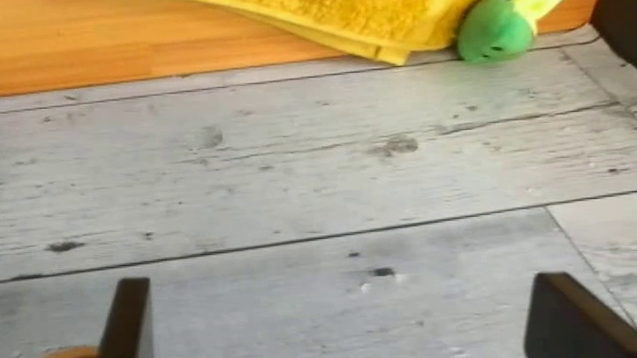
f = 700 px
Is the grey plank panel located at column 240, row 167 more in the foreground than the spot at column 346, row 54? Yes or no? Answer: Yes.
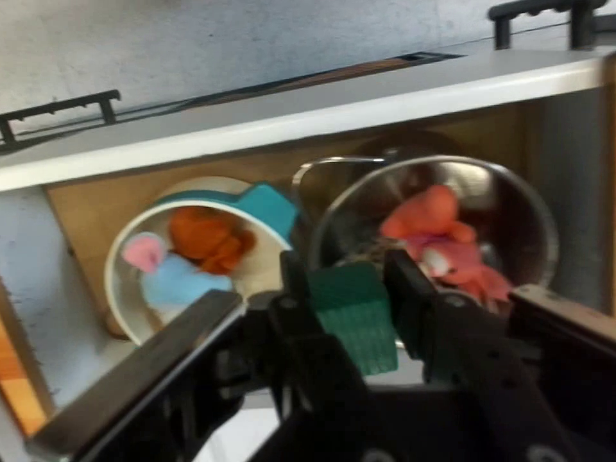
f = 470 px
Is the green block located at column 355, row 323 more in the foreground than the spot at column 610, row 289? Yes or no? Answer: Yes.
